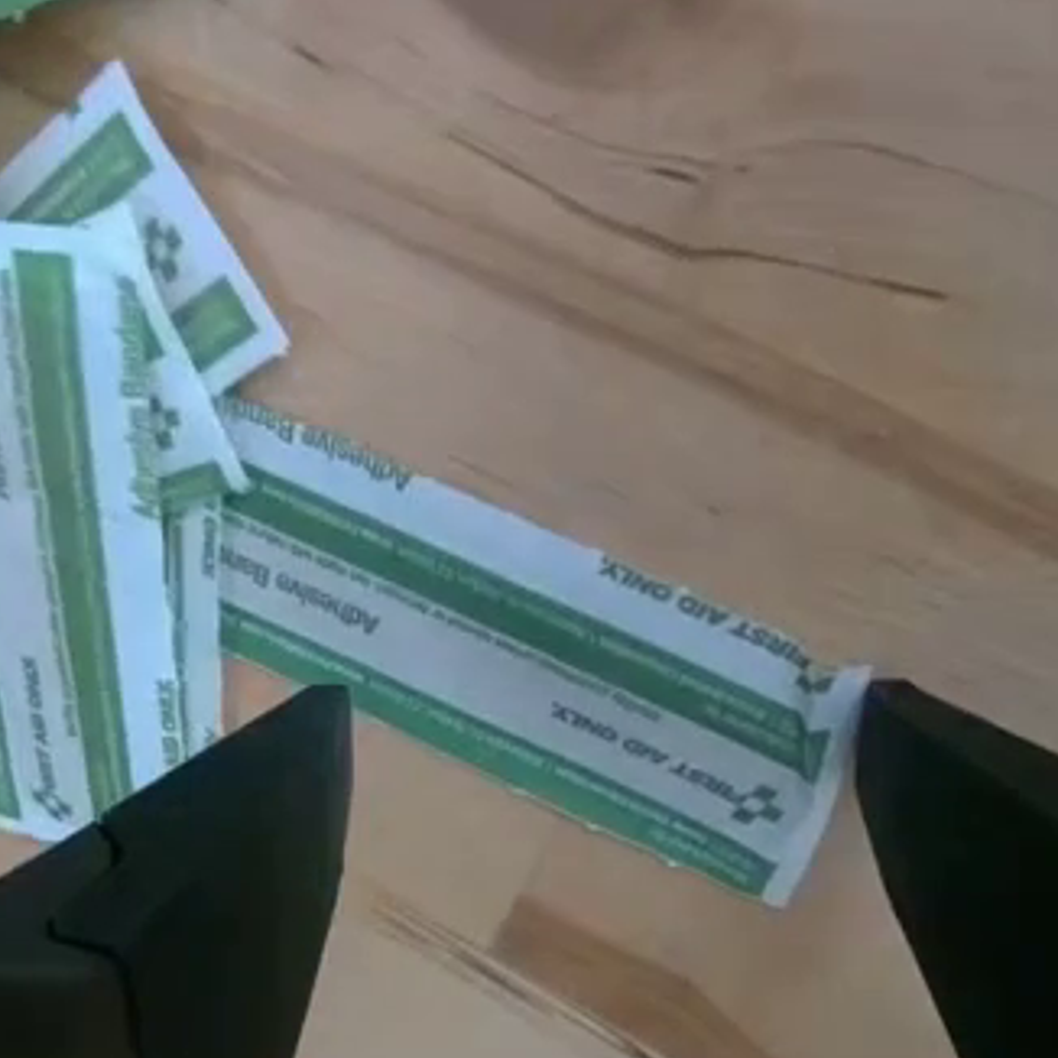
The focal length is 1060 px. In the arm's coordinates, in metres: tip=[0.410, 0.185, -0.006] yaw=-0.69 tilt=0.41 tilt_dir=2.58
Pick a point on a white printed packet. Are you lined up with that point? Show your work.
White printed packet: at (647, 709)
Where the gripper would land: (656, 665)
Gap right in the image ~ -0.001 m
Gap up in the image ~ -0.007 m
Image right, in the arm's axes = (cos(yaw), sin(yaw)) = (cos(-0.69), sin(-0.69)) = (0.771, -0.637)
Image up, in the arm's axes = (-sin(yaw), cos(yaw)) = (0.637, 0.771)
Move = gap right * image right + gap up * image up = -0.001 * (0.771, -0.637) + (-0.007) * (0.637, 0.771) = (-0.005, -0.005) m
Goal = tip + move = (0.410, 0.185) + (-0.005, -0.005) = (0.405, 0.180) m
Distance to move = sqrt((-0.005)**2 + (-0.005)**2) = 0.007 m
Lined up (within 0.02 m)? 0.007 < 0.02, so yes
